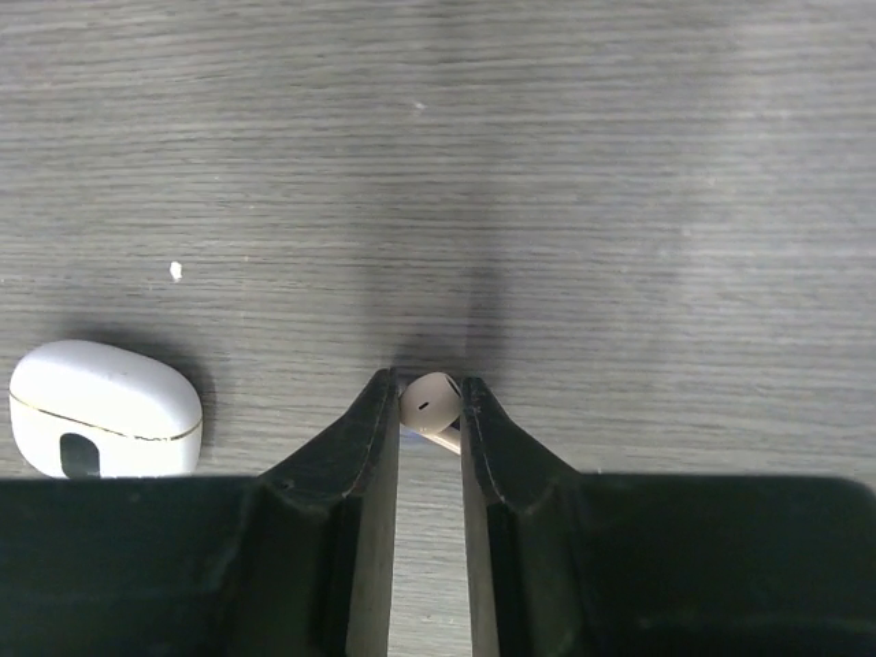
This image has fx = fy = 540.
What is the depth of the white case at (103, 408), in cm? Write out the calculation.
Physical span: about 5.1 cm
Edges: (10, 408), (201, 408)
Apparent span = 201 - 10 = 191 px
Distance = focal length * physical span / apparent span = 540 * 5.1 / 191 = 14.4 cm
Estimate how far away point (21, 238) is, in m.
0.152
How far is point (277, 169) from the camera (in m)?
0.136
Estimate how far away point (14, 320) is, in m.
0.163
